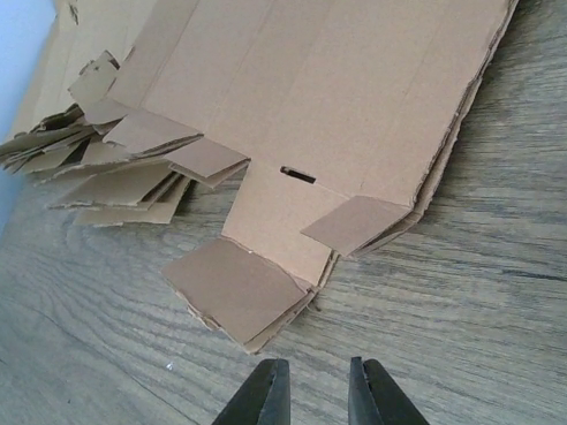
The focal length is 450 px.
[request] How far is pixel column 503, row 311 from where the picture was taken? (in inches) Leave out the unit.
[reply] 7.0
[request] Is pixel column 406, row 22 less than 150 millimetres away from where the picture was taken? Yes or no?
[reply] No.
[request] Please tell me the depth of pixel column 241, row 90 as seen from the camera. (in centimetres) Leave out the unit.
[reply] 32.5
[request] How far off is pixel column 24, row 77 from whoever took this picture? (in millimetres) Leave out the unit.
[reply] 733
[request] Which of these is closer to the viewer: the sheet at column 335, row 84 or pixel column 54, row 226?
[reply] sheet at column 335, row 84
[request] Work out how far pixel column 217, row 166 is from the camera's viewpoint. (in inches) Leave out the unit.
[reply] 11.6
